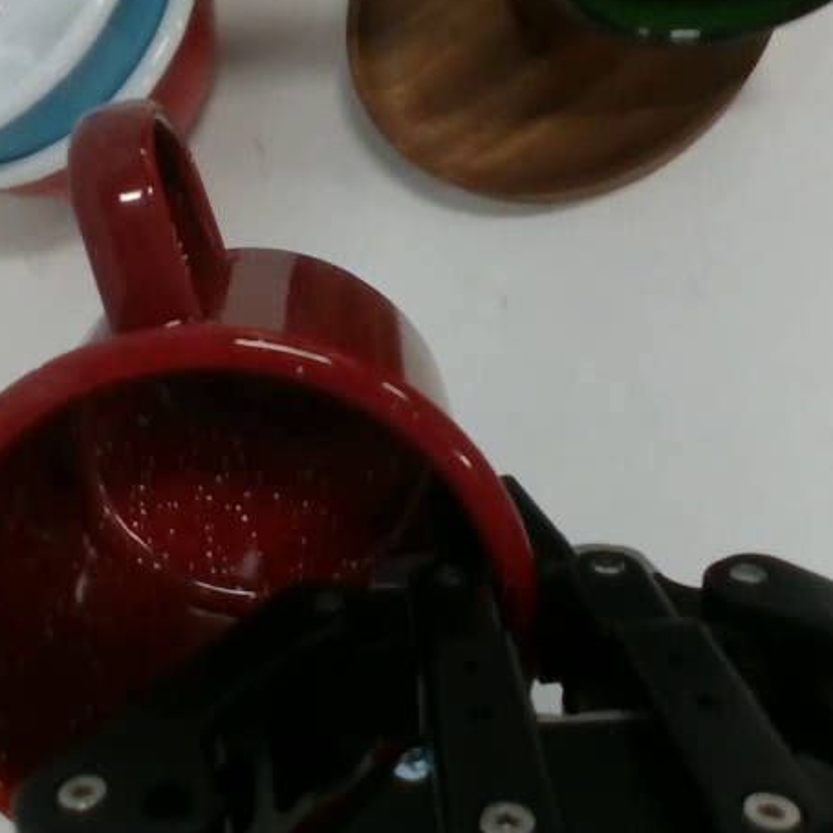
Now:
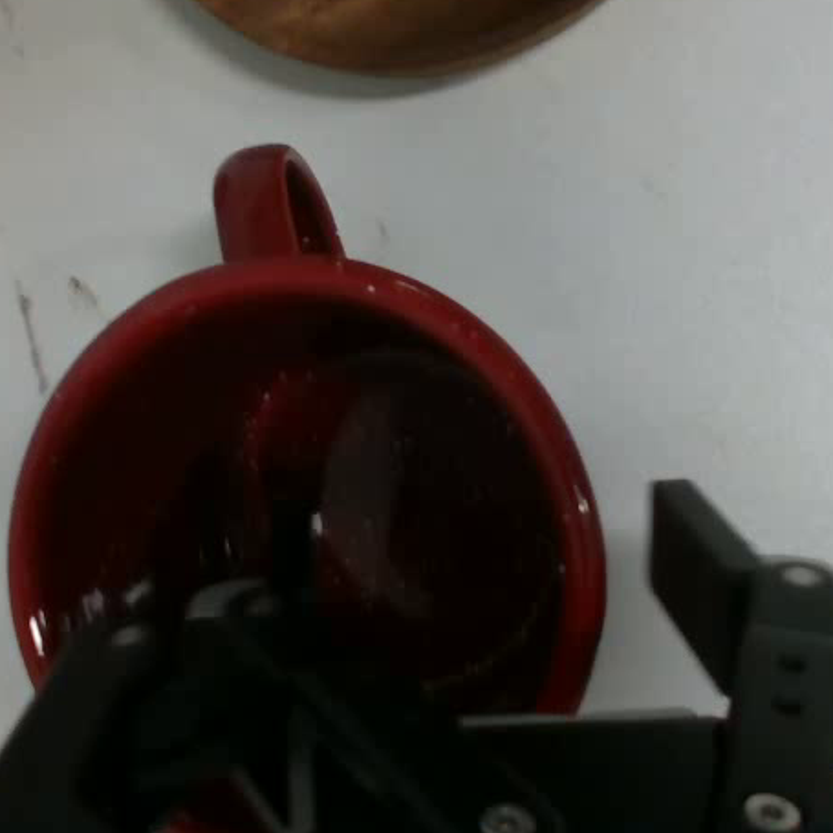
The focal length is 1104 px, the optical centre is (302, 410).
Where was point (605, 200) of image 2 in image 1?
[661, 291]
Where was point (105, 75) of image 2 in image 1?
[322, 194]
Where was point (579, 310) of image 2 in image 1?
[639, 363]
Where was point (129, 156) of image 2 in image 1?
[333, 247]
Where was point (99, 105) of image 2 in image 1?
[316, 213]
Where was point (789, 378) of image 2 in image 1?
[785, 417]
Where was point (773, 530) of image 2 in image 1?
[770, 522]
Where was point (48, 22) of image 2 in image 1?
[287, 158]
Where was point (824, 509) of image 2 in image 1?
[807, 510]
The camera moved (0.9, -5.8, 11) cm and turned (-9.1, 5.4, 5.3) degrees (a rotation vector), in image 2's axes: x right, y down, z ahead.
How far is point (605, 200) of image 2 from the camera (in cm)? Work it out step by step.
Match in image 1: (661, 291)
Lens distortion: small
Without the rotation = (661, 291) rotated by (9.1, -5.4, -5.3) degrees = (538, 86)
Disparity in y = 86 − 200 = -114 px
Pixels from centre = 86 − 410 = -324 px
Depth = (focal length × move down − pixels from centre × move ahead) ÷ disparity = (1104 × (-5.8) − (-324) × 11) ÷ (-114) = (-6403.2 − (-3564)) ÷ (-114) = -2839.2 ÷ (-114) = 24.9 cm
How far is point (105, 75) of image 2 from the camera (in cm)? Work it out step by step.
Match in image 1: (322, 194)
Lens distortion: small
Without the rotation = (322, 194) rotated by (9.1, -5.4, -5.3) degrees = (187, 7)
Disparity in x = 187 − 105 = 82 px
Pixels from centre = 187 − 302 = -115 px
Depth = (focal length × move right − pixels from centre × move ahead) ÷ disparity = (1104 × 0.9 − (-115) × 11) ÷ 82 = (993.6 − (-1265)) ÷ 82 = 2258.6 ÷ 82 = 27.5 cm
